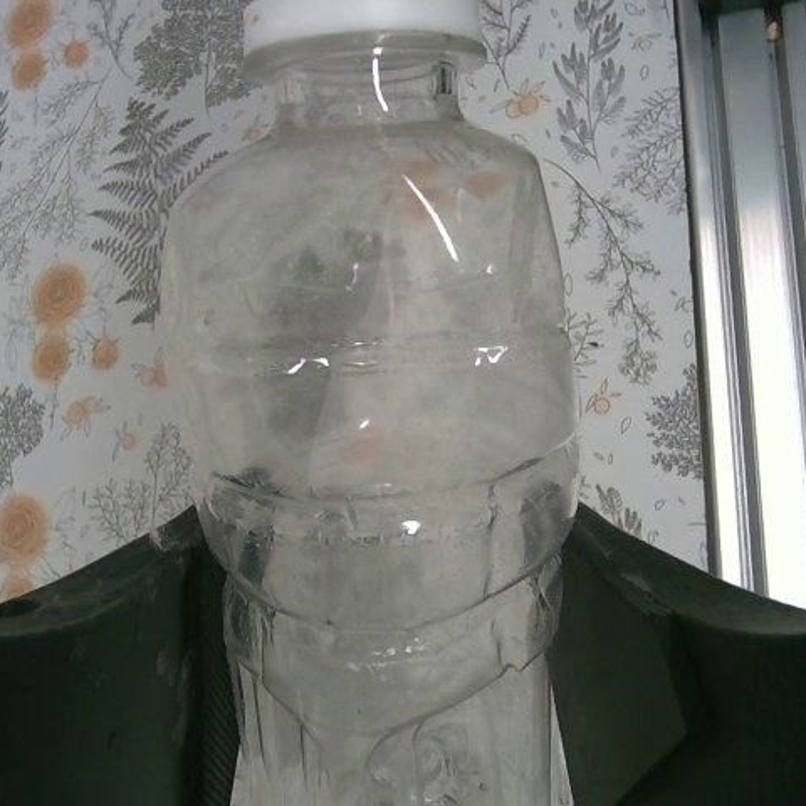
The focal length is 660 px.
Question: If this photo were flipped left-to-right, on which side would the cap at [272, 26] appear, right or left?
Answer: Right.

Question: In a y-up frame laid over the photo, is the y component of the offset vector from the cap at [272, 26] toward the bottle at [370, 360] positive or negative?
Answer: Negative.

